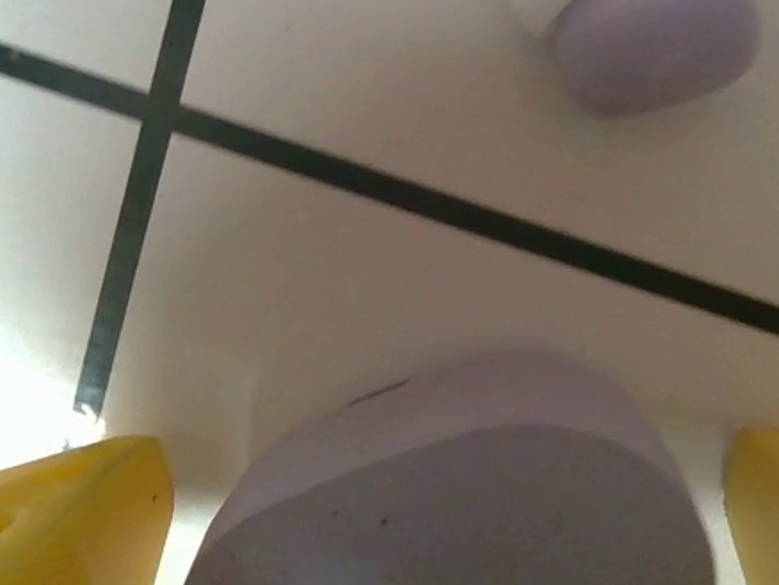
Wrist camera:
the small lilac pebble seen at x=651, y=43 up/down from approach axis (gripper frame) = up by 55 millimeters
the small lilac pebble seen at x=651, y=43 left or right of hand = right
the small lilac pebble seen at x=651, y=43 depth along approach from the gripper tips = 6 millimeters
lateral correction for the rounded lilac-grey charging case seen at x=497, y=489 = right by 4 millimeters
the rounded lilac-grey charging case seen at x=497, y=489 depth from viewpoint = 69 millimeters
